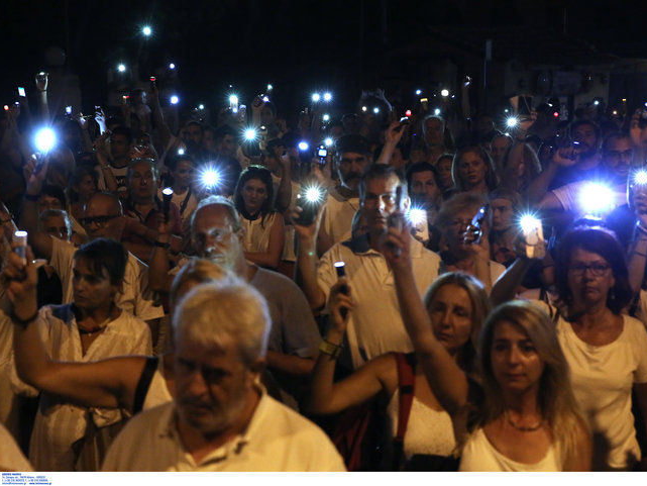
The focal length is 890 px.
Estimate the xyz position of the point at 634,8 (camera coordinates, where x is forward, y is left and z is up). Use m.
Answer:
(23.55, -8.25, 6.21)

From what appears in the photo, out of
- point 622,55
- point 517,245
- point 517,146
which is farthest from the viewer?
point 622,55

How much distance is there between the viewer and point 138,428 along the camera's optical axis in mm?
2402

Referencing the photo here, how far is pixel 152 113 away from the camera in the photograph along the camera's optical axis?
10.2 m

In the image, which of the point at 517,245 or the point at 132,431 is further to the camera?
the point at 517,245

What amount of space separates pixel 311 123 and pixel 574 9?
20143 mm

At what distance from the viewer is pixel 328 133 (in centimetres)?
1034

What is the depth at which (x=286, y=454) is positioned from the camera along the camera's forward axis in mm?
2335

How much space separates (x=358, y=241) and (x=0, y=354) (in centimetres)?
181

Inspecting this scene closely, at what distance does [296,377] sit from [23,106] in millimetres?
7884

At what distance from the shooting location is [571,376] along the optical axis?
3.39 m

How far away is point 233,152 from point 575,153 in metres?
3.57

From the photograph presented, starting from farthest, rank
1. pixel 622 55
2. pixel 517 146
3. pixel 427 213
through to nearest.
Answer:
1. pixel 622 55
2. pixel 517 146
3. pixel 427 213

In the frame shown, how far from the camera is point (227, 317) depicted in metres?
2.32

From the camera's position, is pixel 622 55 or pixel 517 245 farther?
pixel 622 55

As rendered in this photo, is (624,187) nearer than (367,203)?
No

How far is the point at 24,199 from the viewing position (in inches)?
211

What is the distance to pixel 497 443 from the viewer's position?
2.90m

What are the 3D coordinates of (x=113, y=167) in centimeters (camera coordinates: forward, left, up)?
(813, 191, 69)

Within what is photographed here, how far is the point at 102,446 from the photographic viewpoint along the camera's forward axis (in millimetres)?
3578

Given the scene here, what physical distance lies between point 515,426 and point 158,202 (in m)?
3.32

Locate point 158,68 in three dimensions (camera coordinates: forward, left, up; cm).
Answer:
(1528, 282, 299)

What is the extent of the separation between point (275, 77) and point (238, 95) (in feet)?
5.08
